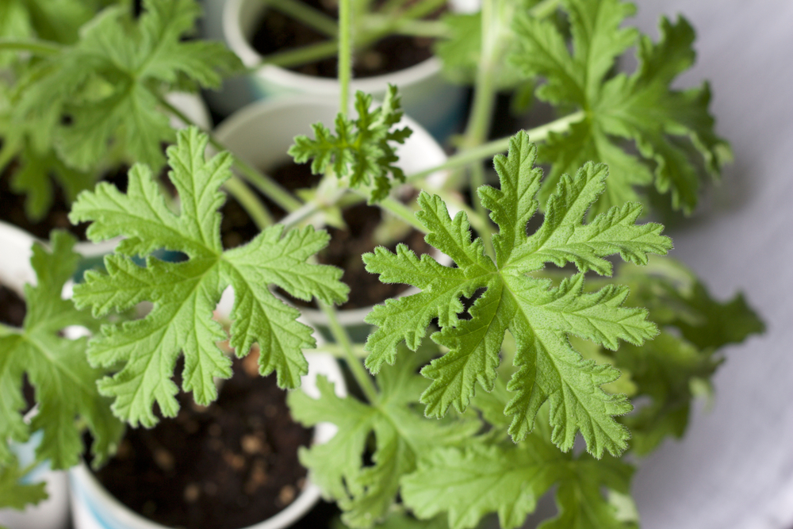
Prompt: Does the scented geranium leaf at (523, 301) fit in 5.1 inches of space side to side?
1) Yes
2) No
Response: 1

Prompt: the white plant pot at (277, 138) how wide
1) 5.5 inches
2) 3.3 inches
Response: 2

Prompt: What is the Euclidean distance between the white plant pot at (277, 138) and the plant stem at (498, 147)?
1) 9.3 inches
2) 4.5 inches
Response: 2

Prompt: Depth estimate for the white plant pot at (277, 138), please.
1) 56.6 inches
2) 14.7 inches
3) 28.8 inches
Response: 2

